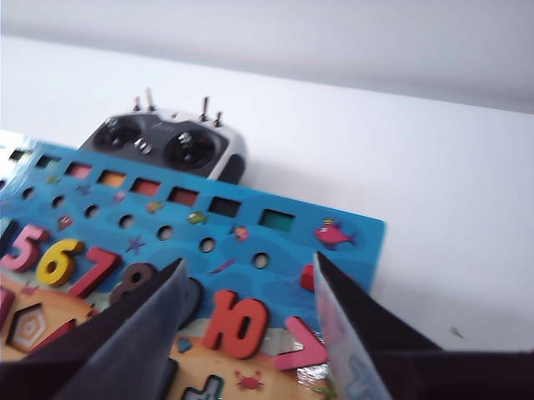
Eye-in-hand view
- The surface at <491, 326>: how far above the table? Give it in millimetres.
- 0 millimetres
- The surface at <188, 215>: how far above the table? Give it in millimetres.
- 57 millimetres
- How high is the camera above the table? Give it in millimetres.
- 280 millimetres
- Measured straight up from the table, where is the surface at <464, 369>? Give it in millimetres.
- 232 millimetres
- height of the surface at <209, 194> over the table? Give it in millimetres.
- 64 millimetres
